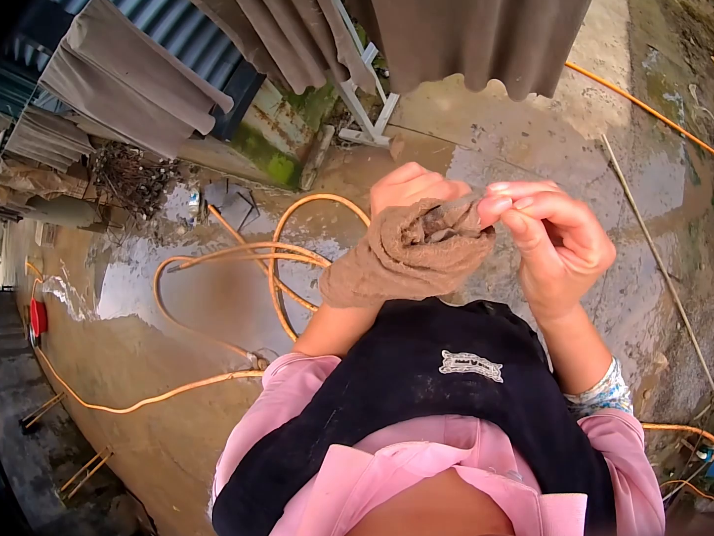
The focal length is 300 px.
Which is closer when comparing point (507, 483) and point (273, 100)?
point (507, 483)

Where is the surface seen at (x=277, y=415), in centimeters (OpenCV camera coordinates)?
(-7.4, 12.6, 23.7)

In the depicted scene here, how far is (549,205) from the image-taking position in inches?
5.71

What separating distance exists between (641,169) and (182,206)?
9.183 feet

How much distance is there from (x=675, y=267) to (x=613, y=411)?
171.6 centimetres

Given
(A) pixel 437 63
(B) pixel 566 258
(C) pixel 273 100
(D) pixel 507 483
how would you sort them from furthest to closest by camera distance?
(C) pixel 273 100, (A) pixel 437 63, (B) pixel 566 258, (D) pixel 507 483

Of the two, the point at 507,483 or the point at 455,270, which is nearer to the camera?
the point at 507,483

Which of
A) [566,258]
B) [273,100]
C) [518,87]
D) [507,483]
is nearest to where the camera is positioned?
[507,483]

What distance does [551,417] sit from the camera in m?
0.196

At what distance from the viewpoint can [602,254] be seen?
5.82 inches

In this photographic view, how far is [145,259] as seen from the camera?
5.764ft

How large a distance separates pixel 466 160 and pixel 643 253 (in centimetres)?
111.5

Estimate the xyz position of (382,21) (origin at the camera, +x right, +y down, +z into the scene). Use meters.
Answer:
(0.021, -0.434, 0.405)

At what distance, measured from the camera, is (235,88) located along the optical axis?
79.3cm

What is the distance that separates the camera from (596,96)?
1.115 meters

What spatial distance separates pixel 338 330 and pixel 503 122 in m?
1.456

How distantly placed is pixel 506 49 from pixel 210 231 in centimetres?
170.5

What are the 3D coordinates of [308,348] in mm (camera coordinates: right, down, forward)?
(-62, 98, 362)

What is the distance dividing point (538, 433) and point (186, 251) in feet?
6.485

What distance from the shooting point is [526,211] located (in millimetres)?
152

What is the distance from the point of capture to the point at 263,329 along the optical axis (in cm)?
153.2

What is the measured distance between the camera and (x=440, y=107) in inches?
54.13

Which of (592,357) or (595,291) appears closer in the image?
(592,357)
